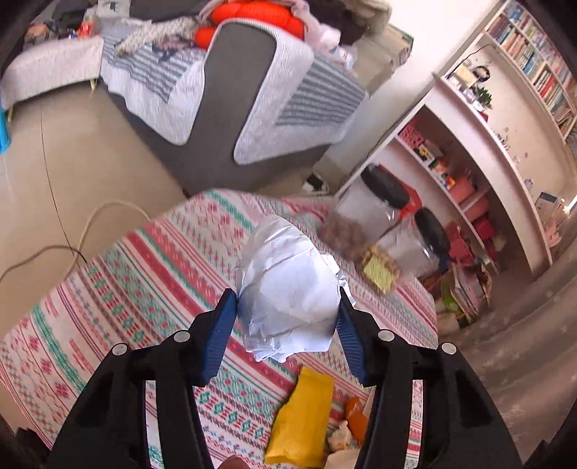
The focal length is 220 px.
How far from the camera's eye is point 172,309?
0.680ft

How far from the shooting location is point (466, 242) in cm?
89.2

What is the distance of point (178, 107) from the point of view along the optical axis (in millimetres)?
429

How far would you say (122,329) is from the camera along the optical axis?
0.540ft

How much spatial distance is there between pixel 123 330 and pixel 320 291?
199mm

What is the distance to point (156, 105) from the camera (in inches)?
17.94

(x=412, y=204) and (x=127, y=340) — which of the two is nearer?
(x=127, y=340)

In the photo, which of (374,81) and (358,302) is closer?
(358,302)

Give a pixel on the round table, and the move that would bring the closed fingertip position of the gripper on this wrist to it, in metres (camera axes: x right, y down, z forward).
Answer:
[118, 289], offset (-0.176, 0.019, 0.053)

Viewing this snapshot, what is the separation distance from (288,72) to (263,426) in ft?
1.772

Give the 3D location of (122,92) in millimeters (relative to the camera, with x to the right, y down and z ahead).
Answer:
(-581, -526, 504)

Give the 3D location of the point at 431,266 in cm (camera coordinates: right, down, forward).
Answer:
(25.2, 4.8, 31.9)

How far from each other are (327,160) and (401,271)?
0.939 metres

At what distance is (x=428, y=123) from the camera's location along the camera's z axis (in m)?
0.763

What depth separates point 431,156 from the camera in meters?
0.795

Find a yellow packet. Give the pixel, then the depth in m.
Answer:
(299, 421), 0.187 m

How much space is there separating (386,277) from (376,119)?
897 mm

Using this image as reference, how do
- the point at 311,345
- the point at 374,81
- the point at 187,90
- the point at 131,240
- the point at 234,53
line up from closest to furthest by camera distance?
1. the point at 311,345
2. the point at 131,240
3. the point at 234,53
4. the point at 187,90
5. the point at 374,81

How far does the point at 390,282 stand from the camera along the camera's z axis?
39.2cm
